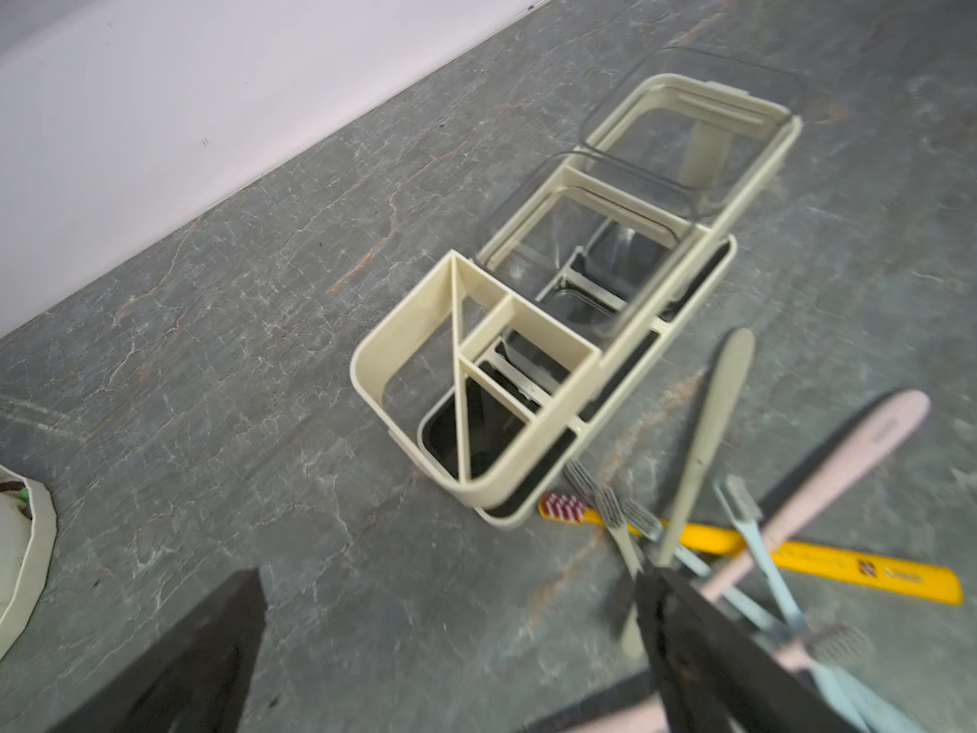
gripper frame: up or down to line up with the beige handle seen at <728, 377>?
down

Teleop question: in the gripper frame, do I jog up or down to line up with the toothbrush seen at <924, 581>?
down

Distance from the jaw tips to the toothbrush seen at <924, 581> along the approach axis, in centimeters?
5.6 cm

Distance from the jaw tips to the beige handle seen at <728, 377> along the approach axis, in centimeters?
14.7 cm

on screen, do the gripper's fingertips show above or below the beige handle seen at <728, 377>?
below

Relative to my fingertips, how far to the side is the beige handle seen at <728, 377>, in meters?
right: 0.166 m

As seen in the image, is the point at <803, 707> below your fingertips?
yes

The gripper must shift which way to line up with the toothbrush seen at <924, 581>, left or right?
right

